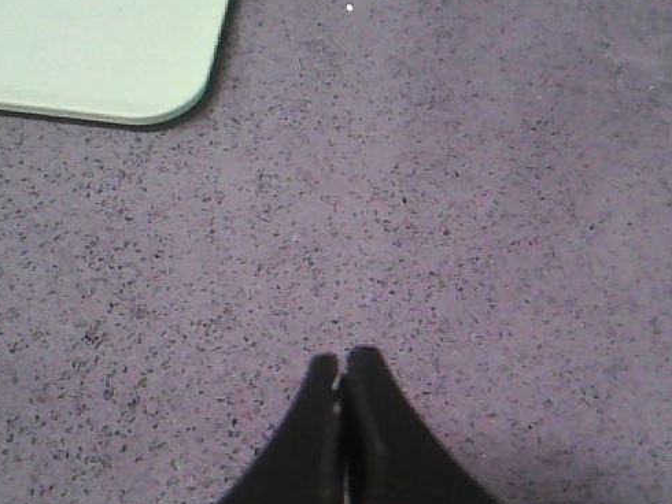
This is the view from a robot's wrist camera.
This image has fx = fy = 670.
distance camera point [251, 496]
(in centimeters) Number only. 7.4
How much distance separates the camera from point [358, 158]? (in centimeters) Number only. 34.7
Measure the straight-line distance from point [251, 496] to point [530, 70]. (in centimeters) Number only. 36.0
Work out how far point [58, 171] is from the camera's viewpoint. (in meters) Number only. 0.330
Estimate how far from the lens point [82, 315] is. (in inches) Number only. 11.6
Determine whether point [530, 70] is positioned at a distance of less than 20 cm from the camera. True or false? false
